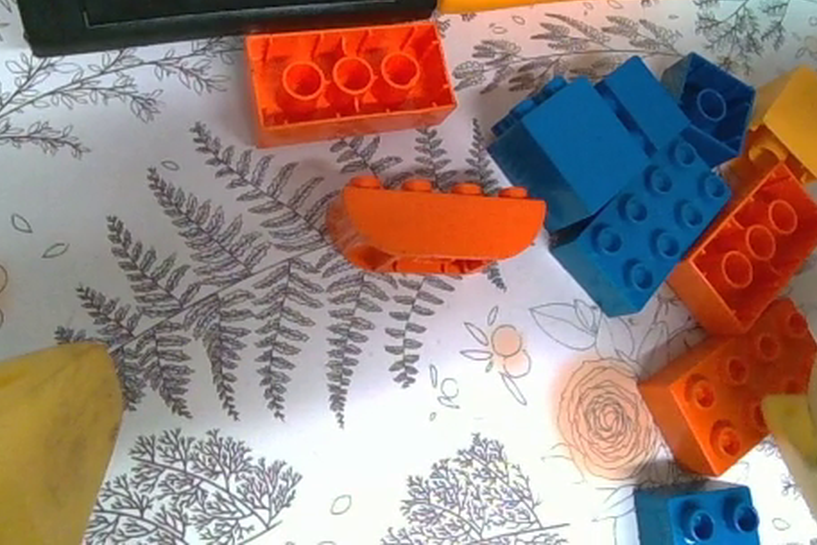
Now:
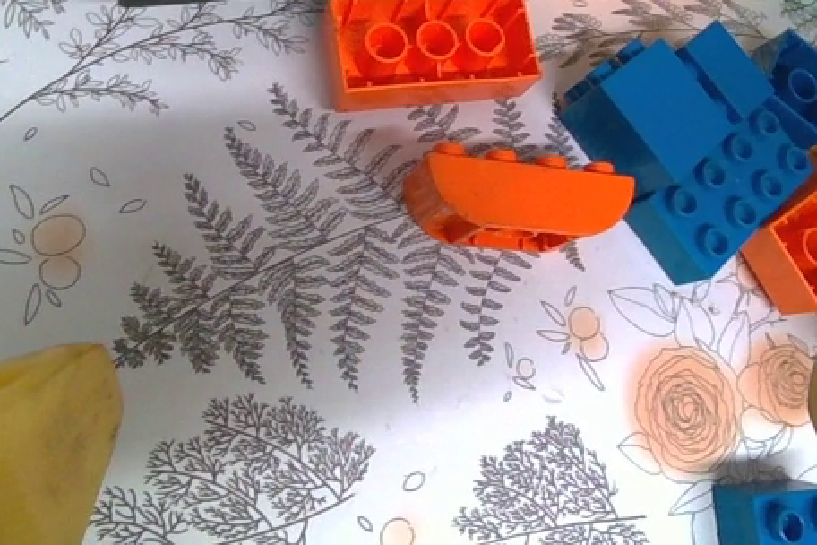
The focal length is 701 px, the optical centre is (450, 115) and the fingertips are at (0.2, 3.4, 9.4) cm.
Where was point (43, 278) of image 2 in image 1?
out of view
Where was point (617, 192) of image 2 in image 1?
[530, 216]
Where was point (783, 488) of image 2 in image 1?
[701, 489]
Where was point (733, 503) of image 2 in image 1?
[654, 506]
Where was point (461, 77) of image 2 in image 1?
[378, 111]
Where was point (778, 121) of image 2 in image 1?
[695, 150]
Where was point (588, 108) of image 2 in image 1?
[510, 141]
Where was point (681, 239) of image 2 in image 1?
[608, 276]
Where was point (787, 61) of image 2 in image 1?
[696, 80]
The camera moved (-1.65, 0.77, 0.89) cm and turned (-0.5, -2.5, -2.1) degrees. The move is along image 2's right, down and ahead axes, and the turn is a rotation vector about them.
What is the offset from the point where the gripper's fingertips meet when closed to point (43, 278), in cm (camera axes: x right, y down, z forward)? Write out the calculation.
In image 1: out of view, so can't triangulate
Estimated depth ≈ 18.2 cm
Right of the camera = (x - centre x) × depth / focal length = (43 - 450) × 18.2 / 701 = -10.6 cm
Down from the camera = (y - centre y) × depth / focal length = (278 - 115) × 18.2 / 701 = 4.2 cm
From the fingertips = (right, down, depth) - fingertips = (-10.6, 4.2, 18.2) - (0.2, 3.4, 9.4) = (-10.8, 0.8, 8.8) cm
Between the fingers? no
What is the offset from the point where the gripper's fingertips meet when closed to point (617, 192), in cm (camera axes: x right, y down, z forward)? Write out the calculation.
In image 1: (530, 216)
Lens distortion: small
With the camera's turn undone = (530, 216) rotated by (0.5, 2.5, 2.1) degrees = (557, 214)
Disparity in x = 557 - 617 = -60 px
Pixels from centre = 557 - 450 = 107 px
Depth = (focal length × move right - pixels from centre × move ahead) / disparity = (701 × (-1.65) - 107 × 0.89) / (-60) = (-1156.65 - 95.23) / (-60) = -1251.88 / (-60) = 20.9 cm
Right of the camera = (x - centre x) × depth / focal length = (617 - 450) × 20.9 / 701 = 5.0 cm
Down from the camera = (y - centre y) × depth / focal length = (192 - 115) × 20.9 / 701 = 2.3 cm
From the fingertips = (right, down, depth) - fingertips = (5.0, 2.3, 20.9) - (0.2, 3.4, 9.4) = (4.8, -1.1, 11.5) cm
Between the fingers? no
